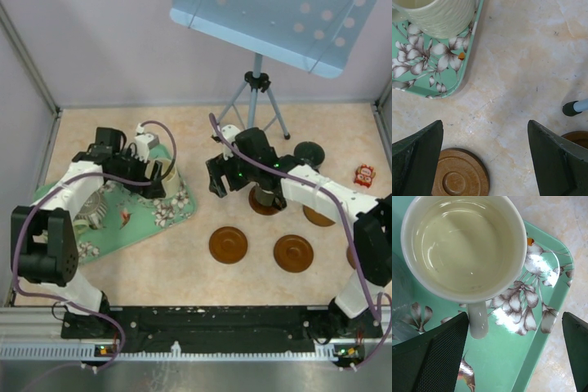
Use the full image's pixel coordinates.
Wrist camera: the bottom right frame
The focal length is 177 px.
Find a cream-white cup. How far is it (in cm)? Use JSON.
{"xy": [464, 245], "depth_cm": 14.6}
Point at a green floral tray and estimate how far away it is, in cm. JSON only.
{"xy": [535, 359], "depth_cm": 24.8}
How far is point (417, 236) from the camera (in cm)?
13.0
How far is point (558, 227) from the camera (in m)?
0.244
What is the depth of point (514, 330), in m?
0.245
